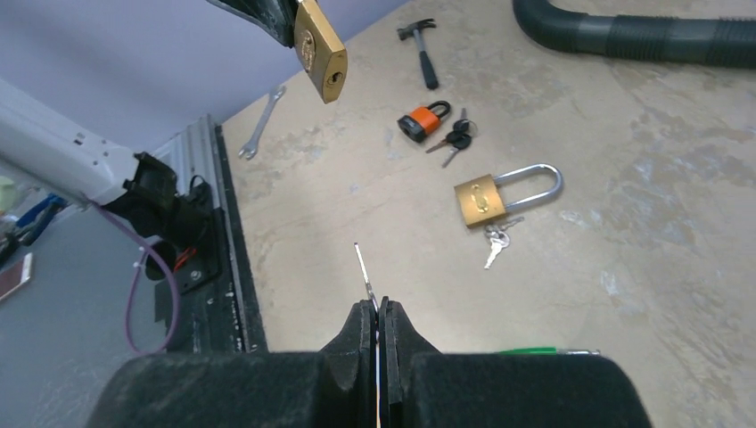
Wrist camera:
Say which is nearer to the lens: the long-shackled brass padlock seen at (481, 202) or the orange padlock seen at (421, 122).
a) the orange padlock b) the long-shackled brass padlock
b
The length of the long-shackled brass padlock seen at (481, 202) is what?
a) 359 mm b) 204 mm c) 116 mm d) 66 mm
c
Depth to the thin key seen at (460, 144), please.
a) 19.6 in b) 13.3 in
a
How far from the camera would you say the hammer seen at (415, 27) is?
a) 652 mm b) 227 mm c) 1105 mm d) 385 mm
a
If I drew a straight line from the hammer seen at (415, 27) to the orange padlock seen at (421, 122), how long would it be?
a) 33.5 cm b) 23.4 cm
b
